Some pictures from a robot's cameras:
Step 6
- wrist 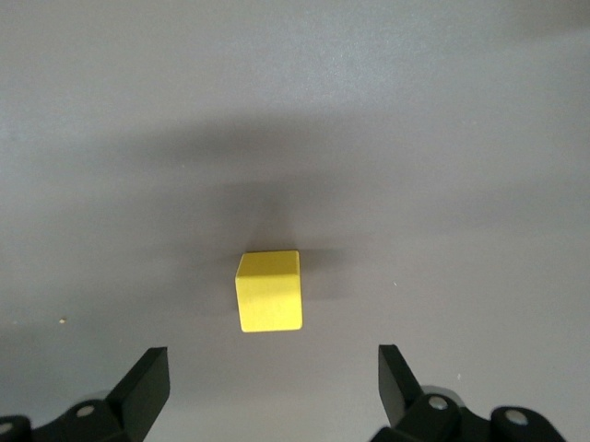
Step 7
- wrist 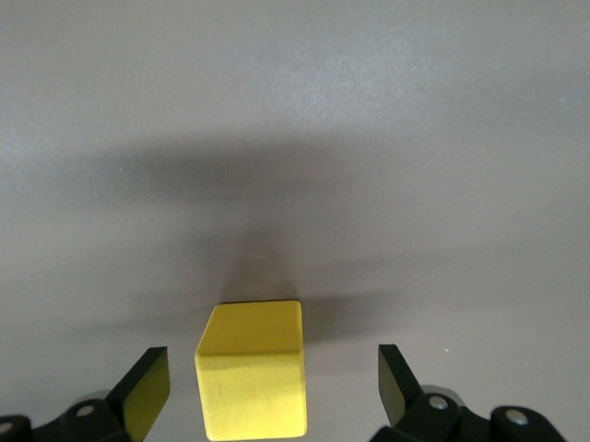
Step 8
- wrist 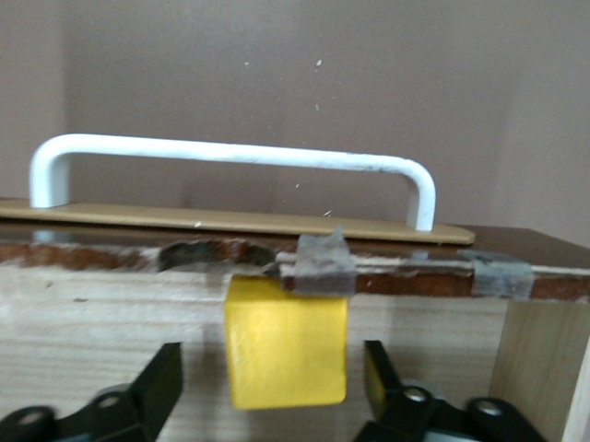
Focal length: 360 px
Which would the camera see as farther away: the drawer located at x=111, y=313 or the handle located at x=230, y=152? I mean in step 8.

The drawer.

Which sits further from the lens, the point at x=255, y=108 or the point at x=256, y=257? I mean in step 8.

The point at x=255, y=108.

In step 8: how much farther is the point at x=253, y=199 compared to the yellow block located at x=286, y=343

16.2 cm.

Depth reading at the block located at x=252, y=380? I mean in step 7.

16.6 cm.

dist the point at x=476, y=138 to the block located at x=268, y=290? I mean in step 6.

20.7 cm.

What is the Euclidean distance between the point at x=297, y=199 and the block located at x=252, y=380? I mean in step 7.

9.2 cm.

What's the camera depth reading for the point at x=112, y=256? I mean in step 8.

11.3 cm.

